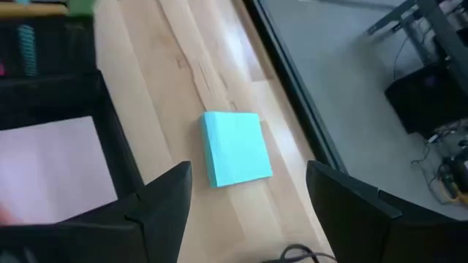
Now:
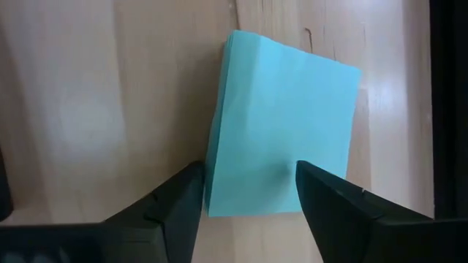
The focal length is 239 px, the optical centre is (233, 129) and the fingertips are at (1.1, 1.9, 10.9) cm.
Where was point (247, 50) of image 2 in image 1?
[211, 119]
